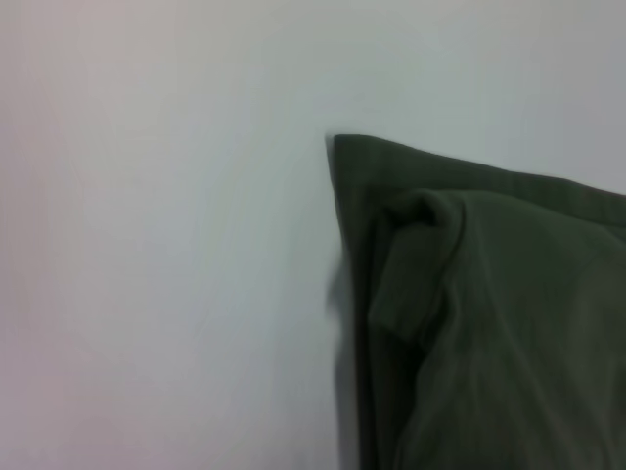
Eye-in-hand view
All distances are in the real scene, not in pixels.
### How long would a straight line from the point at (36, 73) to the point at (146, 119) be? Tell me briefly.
Somewhere around 3.4 centimeters.

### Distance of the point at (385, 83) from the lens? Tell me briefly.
Looks like 25.5 centimeters.

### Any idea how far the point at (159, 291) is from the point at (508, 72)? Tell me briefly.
21.3 centimeters

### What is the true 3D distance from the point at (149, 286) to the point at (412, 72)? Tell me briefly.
Roughly 15.4 centimeters.

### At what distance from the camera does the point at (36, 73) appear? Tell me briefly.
17.8 centimeters or so.

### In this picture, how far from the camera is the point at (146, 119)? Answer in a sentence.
I'd estimate 19.4 centimeters.

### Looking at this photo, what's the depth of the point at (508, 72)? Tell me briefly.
About 30.2 centimeters from the camera.

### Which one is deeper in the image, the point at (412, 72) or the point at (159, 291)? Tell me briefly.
The point at (412, 72), I'd say.

